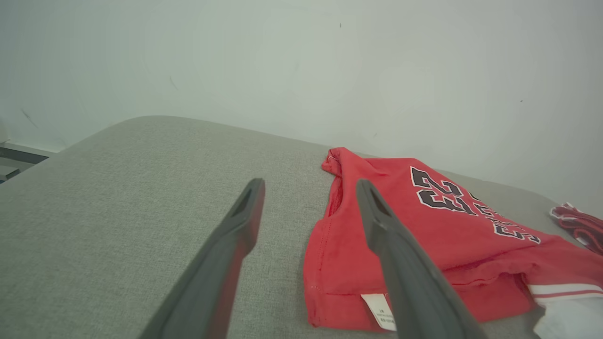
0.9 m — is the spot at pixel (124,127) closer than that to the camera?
Yes.
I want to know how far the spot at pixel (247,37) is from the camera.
I'd estimate 54.6 cm.
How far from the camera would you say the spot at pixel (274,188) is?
Approximately 30.0 cm.
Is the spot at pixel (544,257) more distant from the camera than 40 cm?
No.
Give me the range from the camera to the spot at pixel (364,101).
The depth is 62.3 cm.
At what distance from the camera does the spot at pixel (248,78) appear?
Roughly 59.0 cm from the viewpoint.
